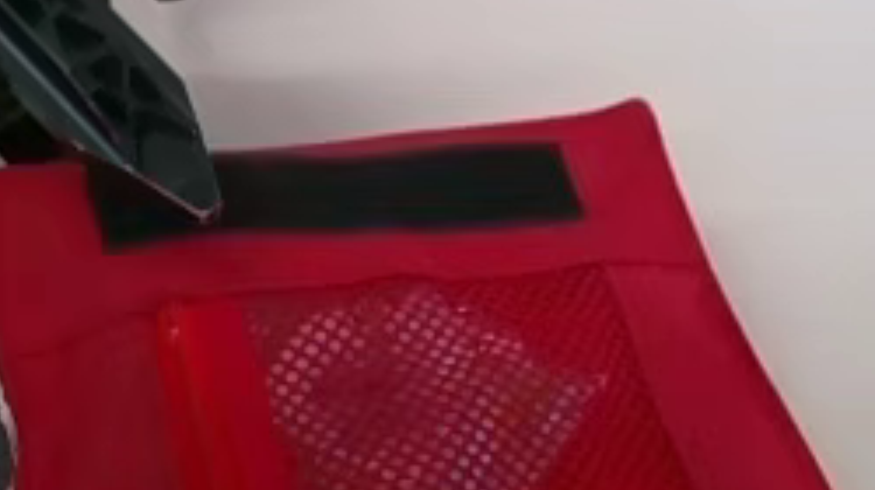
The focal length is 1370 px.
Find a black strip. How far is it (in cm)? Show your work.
Pixel: (453, 190)
Endpoints: (97, 207), (572, 179)
Apparent span = √((572 - 97)² + (207 - 179)²) = 476 px
Physical span ≈ 12.9 cm
Distance from the camera = focal length · physical span / apparent span = 1370 · 12.9 / 476 = 37.1 cm
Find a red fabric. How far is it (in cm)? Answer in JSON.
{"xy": [337, 470], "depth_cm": 29.5}
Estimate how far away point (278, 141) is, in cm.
38.3
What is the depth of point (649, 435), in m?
0.32
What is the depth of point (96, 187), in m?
0.34
